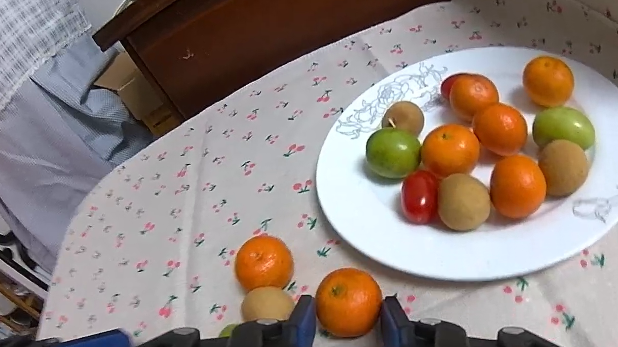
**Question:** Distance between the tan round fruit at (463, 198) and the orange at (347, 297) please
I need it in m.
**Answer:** 0.070 m.

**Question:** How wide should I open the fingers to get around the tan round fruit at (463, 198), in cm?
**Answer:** 2.5 cm.

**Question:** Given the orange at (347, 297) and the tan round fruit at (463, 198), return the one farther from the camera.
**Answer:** The tan round fruit.

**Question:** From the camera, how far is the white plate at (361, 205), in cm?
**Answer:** 21.1 cm.

